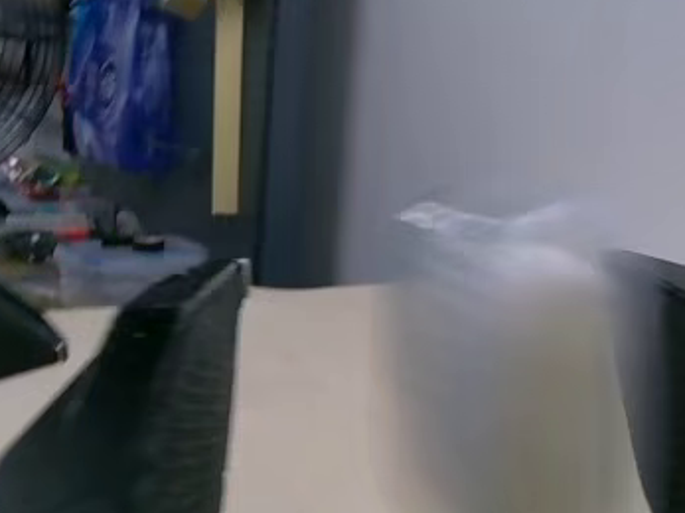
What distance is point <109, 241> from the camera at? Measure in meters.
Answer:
1.072 m
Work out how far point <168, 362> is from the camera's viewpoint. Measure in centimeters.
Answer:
7.2 cm
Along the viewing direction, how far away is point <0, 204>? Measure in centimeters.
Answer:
123.0 cm
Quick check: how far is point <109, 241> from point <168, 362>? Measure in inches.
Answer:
41.2 in
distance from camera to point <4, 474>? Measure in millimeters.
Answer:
67 mm
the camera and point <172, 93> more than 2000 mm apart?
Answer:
no
